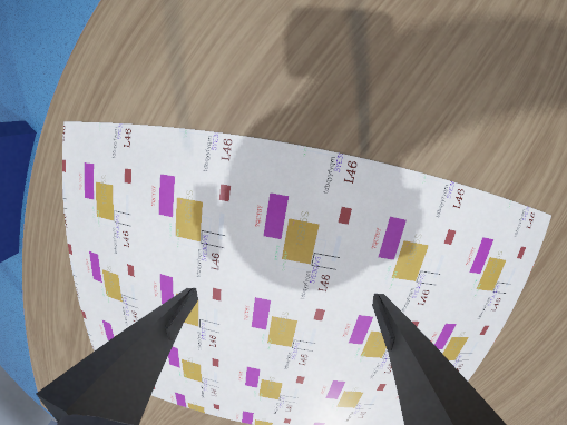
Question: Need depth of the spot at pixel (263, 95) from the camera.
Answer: Its depth is about 11.2 cm.

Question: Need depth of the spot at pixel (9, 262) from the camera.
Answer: Its depth is about 127.0 cm.

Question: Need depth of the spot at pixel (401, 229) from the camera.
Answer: Its depth is about 12.1 cm.

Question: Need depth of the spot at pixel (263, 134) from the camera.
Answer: Its depth is about 11.6 cm.

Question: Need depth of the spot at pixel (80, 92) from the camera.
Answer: Its depth is about 11.8 cm.

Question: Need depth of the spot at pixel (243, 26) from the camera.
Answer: Its depth is about 10.4 cm.

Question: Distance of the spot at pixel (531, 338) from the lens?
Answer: It's roughly 13.0 cm from the lens.

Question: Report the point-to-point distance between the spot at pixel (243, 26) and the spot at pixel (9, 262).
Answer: The distance is about 233.7 cm.

